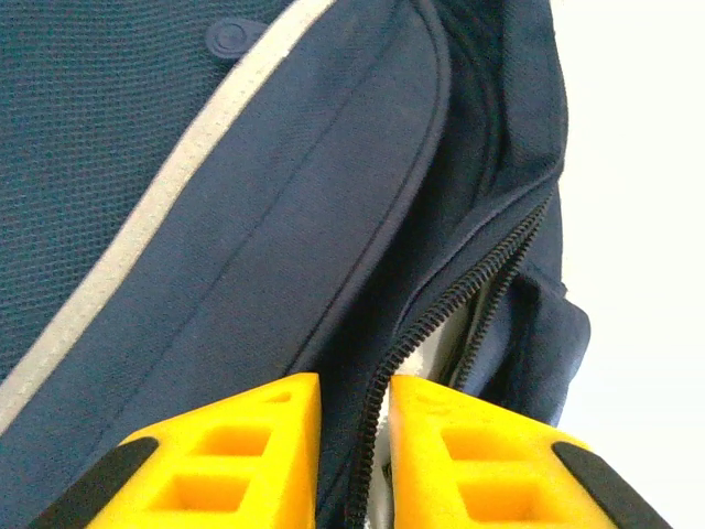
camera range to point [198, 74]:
121 millimeters
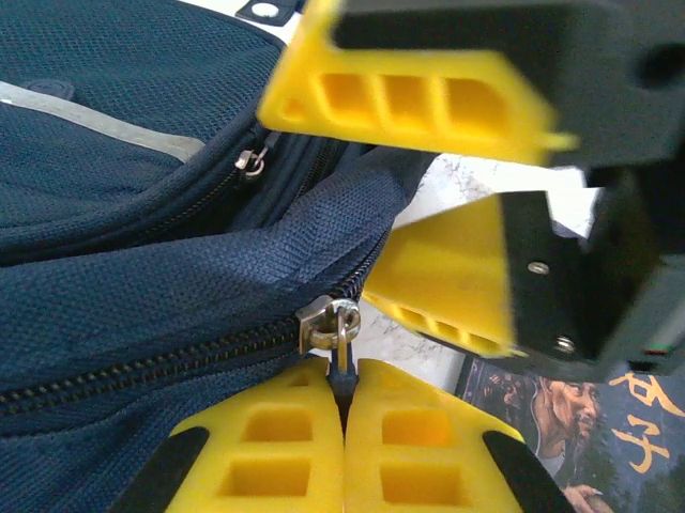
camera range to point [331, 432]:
64 millimeters
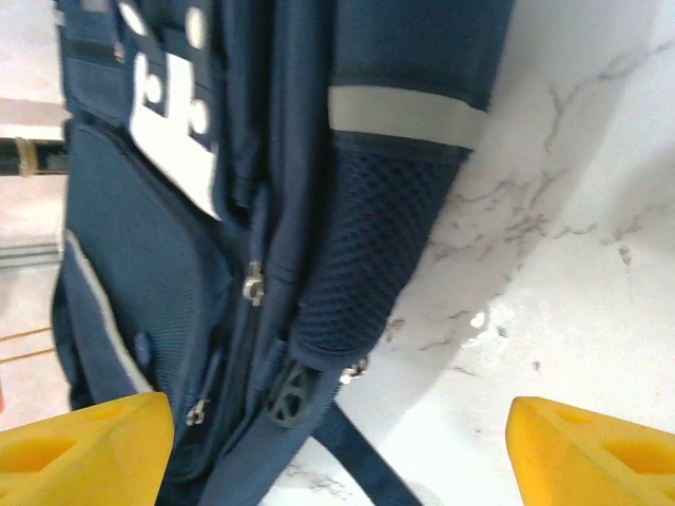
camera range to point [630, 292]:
114 millimeters
